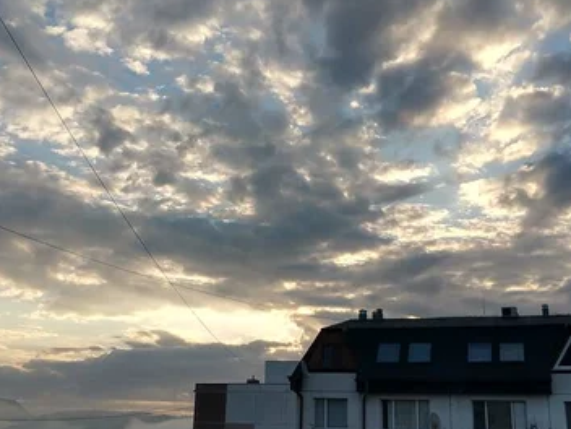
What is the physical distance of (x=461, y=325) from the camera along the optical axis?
35759 millimetres

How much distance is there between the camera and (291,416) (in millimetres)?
36357

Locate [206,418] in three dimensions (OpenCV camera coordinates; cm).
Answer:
(-484, 1253, 3809)

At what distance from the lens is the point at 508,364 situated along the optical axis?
33.3 metres

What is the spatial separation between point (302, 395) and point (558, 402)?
13.7 metres

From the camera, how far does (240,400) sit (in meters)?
37.7

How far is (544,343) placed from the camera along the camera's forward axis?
3310cm

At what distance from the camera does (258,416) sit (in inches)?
1453

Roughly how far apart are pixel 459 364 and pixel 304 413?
939cm

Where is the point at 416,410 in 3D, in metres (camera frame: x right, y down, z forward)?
(7.16, 10.80, 34.59)

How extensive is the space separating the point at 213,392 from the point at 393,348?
1145 centimetres

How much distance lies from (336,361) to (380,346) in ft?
8.90

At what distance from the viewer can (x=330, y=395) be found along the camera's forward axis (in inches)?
1432

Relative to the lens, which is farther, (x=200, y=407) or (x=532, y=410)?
(x=200, y=407)

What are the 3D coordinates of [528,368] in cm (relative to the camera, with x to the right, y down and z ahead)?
(1249, 797, 3269)

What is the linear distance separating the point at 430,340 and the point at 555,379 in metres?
6.60

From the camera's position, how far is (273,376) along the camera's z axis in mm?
37918

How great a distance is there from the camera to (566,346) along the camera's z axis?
3272 cm

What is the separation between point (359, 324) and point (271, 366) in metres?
5.94
